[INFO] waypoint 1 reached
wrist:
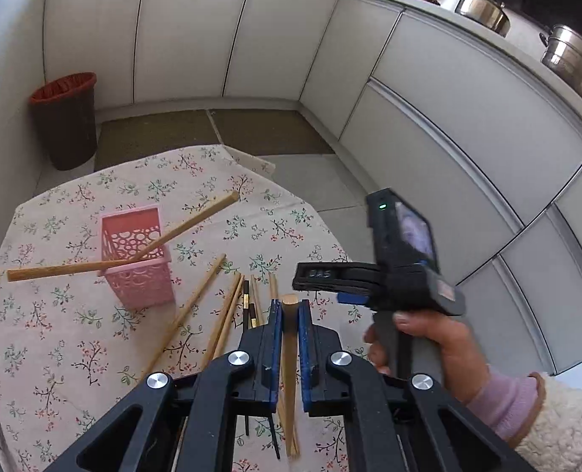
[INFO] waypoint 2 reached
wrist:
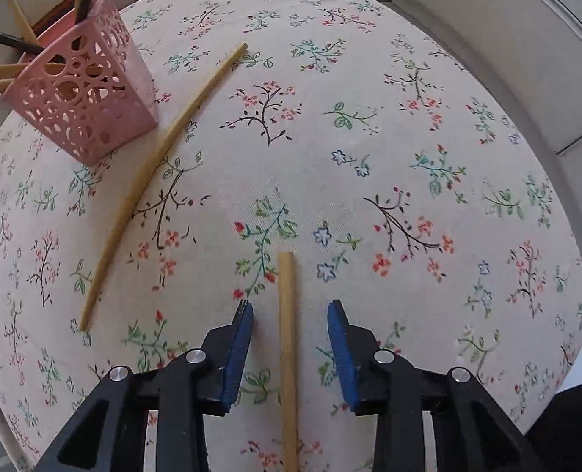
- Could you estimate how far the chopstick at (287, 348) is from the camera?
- 12.1 cm
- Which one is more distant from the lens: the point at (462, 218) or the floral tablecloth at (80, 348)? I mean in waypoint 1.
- The point at (462, 218)
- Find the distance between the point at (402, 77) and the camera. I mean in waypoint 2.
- 16.5 cm
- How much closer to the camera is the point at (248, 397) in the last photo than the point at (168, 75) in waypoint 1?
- 72.2 cm
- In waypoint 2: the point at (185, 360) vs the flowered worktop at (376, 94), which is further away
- The flowered worktop at (376, 94)
